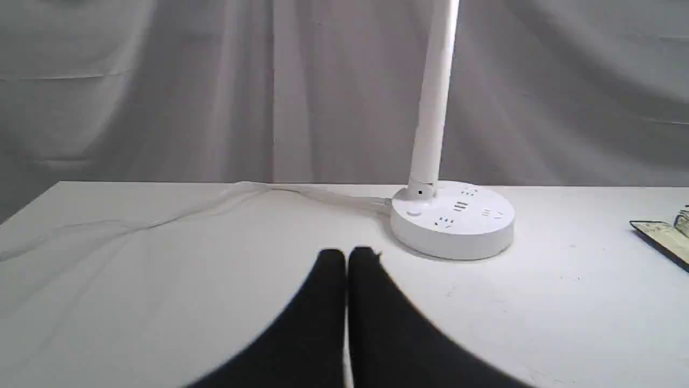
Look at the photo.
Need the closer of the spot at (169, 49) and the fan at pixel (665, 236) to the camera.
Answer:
the fan at pixel (665, 236)
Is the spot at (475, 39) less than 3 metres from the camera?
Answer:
yes
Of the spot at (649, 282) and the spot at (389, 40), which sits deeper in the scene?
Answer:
the spot at (389, 40)
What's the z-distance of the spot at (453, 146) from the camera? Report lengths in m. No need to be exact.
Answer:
about 1.4 metres
